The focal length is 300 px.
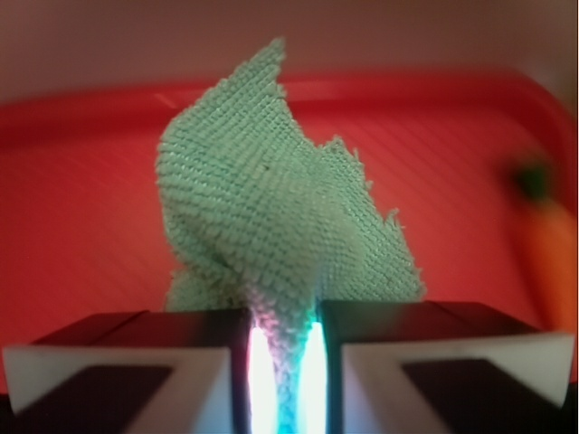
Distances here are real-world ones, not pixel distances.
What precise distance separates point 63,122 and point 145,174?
0.05m

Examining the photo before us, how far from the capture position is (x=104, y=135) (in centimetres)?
15.3

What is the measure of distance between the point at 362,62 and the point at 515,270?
145 millimetres

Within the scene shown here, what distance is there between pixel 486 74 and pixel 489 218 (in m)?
0.08

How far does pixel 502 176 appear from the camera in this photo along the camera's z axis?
164 mm

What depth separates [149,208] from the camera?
0.15m

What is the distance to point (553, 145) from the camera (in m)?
0.16

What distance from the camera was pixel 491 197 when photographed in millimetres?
164

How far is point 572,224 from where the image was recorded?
0.492 feet

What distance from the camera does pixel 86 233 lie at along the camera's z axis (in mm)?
151

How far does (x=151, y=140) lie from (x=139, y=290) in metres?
0.08

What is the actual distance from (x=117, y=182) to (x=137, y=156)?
17 millimetres

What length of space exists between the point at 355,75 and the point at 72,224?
168 millimetres

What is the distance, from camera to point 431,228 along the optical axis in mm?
162

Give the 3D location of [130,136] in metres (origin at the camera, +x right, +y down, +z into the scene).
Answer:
(-0.076, -0.045, 0.155)

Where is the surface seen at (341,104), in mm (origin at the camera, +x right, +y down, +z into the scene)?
(36, -63, 158)

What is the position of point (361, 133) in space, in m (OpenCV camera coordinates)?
(0.046, -0.047, 0.159)

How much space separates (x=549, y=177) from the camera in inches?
6.15
